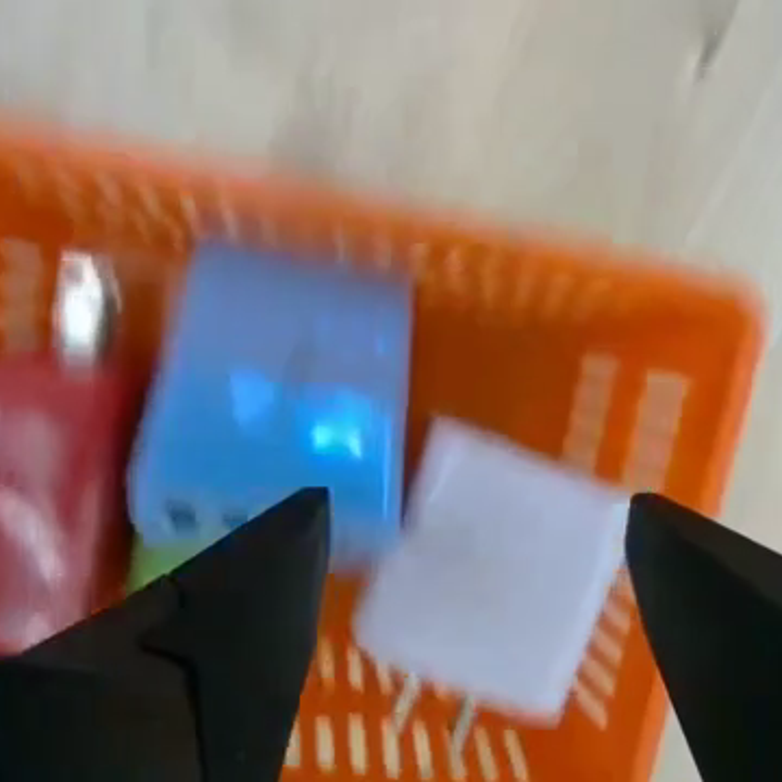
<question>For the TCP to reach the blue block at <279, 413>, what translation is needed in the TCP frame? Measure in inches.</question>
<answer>1.3 inches to the left, 0.5 inches up, 0.5 inches forward</answer>
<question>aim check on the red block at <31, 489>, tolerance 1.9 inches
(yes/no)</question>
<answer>No</answer>
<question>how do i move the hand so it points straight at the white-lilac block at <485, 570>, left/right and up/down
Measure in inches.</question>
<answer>0.1 inches to the right, 0.5 inches down</answer>
